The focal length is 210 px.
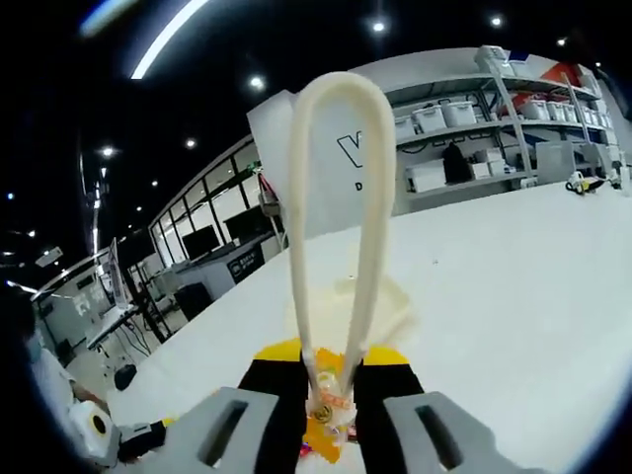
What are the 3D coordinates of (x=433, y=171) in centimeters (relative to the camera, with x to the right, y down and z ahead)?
(69.4, -50.7, 118.3)

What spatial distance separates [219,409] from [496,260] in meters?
0.330

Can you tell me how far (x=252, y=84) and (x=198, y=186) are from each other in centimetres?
235.5

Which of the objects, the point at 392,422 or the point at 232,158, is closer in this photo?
the point at 392,422

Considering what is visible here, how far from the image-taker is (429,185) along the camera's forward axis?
3.945 ft

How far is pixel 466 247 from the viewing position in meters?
0.287

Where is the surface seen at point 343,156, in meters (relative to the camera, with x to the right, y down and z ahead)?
(0.175, -1.028, 2.175)

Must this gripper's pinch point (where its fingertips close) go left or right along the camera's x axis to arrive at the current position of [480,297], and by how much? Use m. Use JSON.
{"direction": "right", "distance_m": 0.157}

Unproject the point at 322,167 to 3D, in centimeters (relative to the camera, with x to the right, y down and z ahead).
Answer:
(-5.9, -93.7, 228.9)

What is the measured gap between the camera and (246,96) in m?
2.171

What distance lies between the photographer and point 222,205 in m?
3.355

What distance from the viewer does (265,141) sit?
2.243 meters

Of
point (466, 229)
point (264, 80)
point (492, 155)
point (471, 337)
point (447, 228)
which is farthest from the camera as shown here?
point (264, 80)

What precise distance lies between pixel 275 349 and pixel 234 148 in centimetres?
367.3

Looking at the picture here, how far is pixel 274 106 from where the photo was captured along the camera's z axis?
205.4 centimetres

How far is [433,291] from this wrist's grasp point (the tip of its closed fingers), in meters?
0.150

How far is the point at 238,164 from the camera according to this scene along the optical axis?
3082mm

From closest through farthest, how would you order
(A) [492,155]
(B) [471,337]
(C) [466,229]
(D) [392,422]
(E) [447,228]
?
1. (D) [392,422]
2. (B) [471,337]
3. (C) [466,229]
4. (E) [447,228]
5. (A) [492,155]

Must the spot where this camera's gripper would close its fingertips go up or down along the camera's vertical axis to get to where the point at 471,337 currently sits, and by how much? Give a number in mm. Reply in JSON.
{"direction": "down", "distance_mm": 24}

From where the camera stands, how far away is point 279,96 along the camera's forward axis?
78.15 inches

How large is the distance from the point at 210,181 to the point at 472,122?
13.263 feet

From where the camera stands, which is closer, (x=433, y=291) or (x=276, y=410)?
(x=276, y=410)

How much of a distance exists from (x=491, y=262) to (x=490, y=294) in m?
0.076

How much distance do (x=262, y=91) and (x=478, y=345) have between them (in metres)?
3.096

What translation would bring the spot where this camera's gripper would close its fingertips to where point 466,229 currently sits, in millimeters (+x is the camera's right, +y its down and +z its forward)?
(265, -93, 221)

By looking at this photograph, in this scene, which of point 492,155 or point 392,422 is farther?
point 492,155

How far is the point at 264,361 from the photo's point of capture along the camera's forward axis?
0.076m
